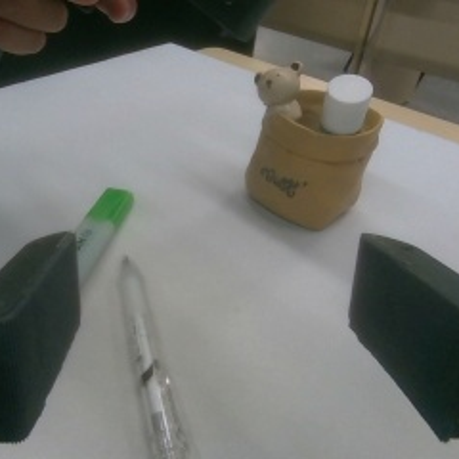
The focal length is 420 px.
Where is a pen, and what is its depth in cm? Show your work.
Position in the image: (98, 228)
Edge pixels: (80, 222), (109, 241)
Size in the image = sqrt((109 - 80)^2 + (241 - 222)^2) = 35 px
True size ≈ 2.5 cm
Distance = focal length * true size / size in the image = 420 * 2.5 / 35 = 30.0 cm
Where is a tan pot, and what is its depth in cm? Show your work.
Position in the image: (308, 163)
Edge pixels: (259, 140), (360, 176)
Size in the image = sqrt((360 - 259)^2 + (176 - 140)^2) = 107 px
True size ≈ 7.3 cm
Distance = focal length * true size / size in the image = 420 * 7.3 / 107 = 28.7 cm
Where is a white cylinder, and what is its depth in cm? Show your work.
Position in the image: (349, 96)
Edge pixels: (338, 132), (354, 75)
Size in the image = sqrt((354 - 338)^2 + (132 - 75)^2) = 59 px
True size ≈ 3.3 cm
Distance = focal length * true size / size in the image = 420 * 3.3 / 59 = 23.5 cm
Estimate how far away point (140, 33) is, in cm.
95.4
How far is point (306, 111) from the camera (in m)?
0.307
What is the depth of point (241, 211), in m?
0.322
